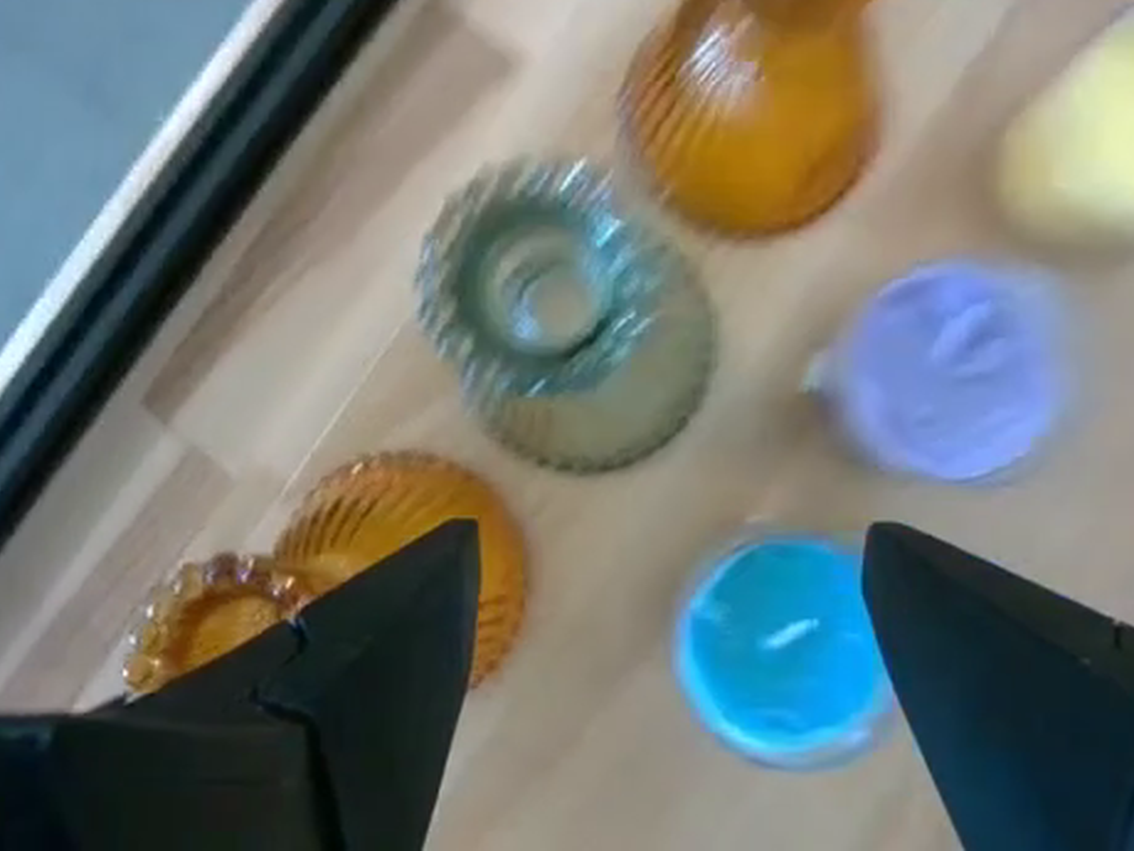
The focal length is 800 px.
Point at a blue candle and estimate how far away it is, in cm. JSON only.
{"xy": [775, 657], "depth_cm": 18.4}
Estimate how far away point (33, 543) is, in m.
0.288
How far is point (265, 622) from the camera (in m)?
0.159
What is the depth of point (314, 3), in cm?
28.8
